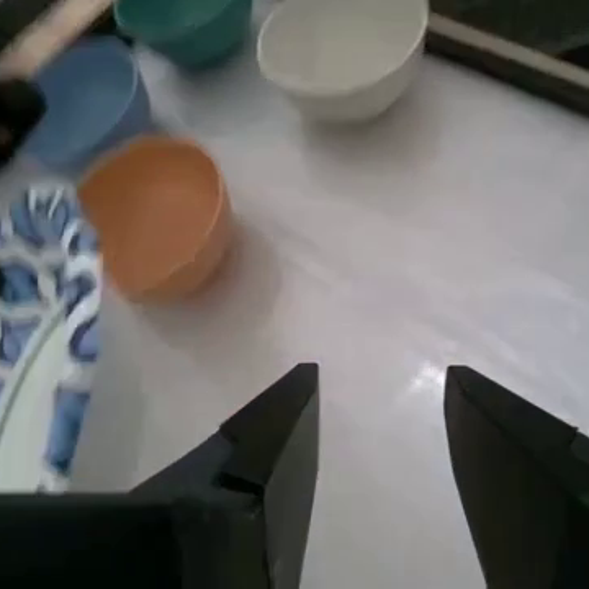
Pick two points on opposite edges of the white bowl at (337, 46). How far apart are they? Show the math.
True size ≈ 14.0 cm
Edge pixels: (259, 60), (419, 60)
Size in pixels = 419 - 259 = 160 px
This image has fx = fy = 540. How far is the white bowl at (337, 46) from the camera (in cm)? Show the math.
Depth = focal length × true size / size in pixels = 540 × 14.0 / 160 = 47.2 cm
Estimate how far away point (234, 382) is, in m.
0.407
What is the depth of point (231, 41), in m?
0.565
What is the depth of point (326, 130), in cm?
49.6
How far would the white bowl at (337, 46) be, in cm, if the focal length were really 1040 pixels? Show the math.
Depth = focal length × true size / size in pixels = 1040 × 14.0 / 160 = 91.0 cm
